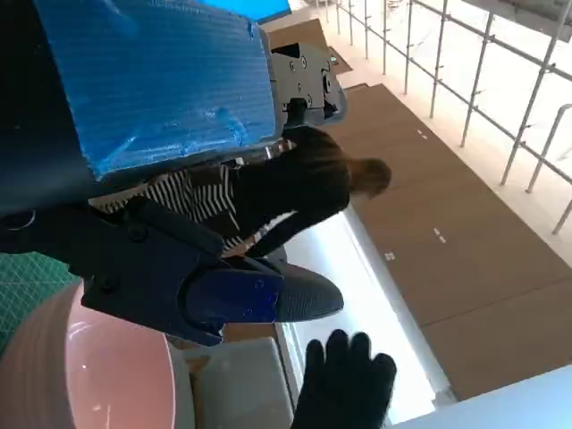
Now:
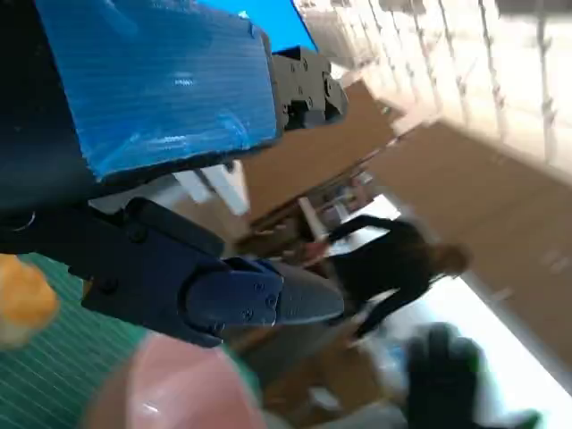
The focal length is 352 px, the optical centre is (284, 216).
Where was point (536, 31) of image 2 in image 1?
[486, 19]
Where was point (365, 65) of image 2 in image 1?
[325, 5]
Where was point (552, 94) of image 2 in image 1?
[482, 85]
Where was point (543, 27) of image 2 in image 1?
[493, 17]
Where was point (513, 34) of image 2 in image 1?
[467, 15]
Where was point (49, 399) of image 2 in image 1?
out of view
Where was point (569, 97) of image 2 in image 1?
[494, 92]
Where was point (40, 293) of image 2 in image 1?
out of view
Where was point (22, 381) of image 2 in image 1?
out of view
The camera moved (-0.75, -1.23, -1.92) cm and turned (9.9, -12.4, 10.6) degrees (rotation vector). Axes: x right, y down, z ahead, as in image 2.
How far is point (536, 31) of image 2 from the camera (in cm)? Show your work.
In image 1: (486, 19)
Lens distortion: small
Without the rotation = (486, 19) rotated by (-9.9, 12.4, -10.6) degrees = (537, 29)
Disparity in y = 29 - 31 = -2 px, too small to triangulate
Estimated depth ≈ 284.1 cm
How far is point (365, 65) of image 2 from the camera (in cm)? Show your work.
In image 1: (325, 5)
Lens distortion: small
Without the rotation = (325, 5) rotated by (-9.9, 12.4, -10.6) degrees = (365, 64)
Disparity in y = 64 - 65 = -1 px, too small to triangulate
Estimated depth ≈ 531.3 cm
